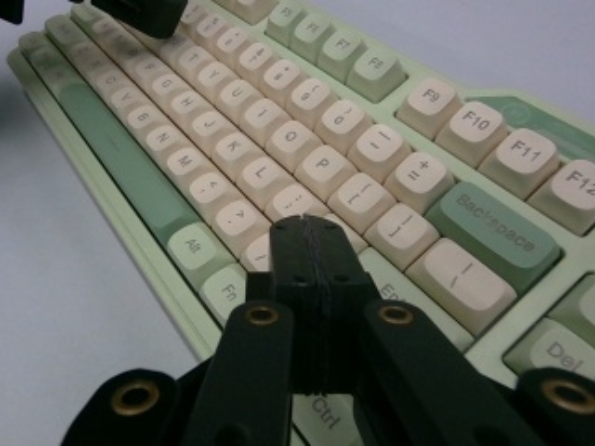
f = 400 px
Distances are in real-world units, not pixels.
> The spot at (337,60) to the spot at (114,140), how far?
10.5cm
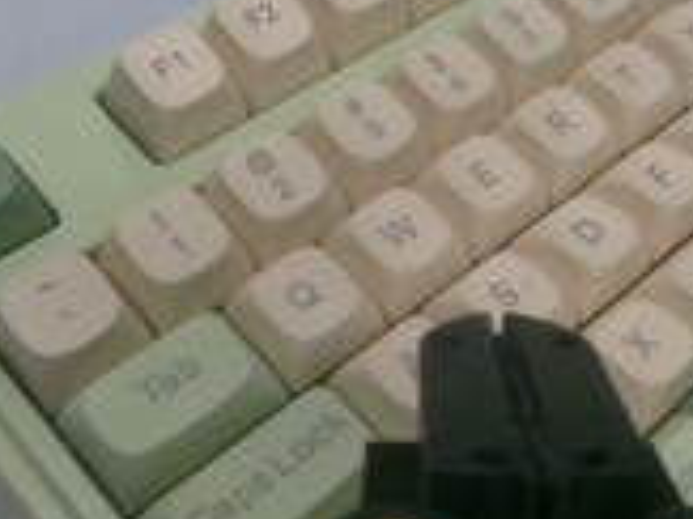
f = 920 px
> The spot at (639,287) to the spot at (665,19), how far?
6.3cm
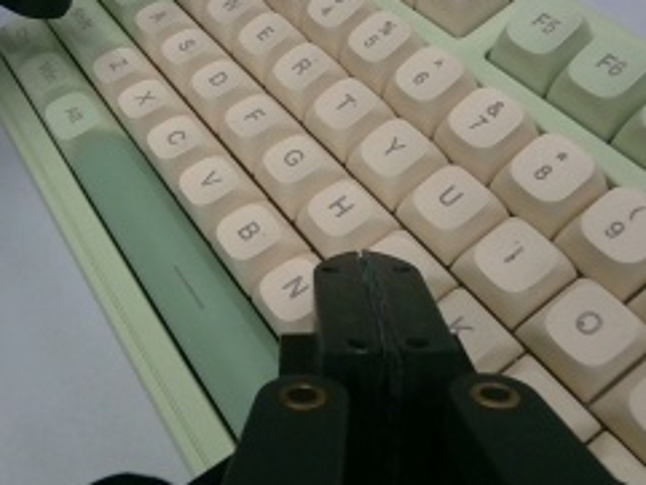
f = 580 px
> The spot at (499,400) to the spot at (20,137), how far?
16.3cm
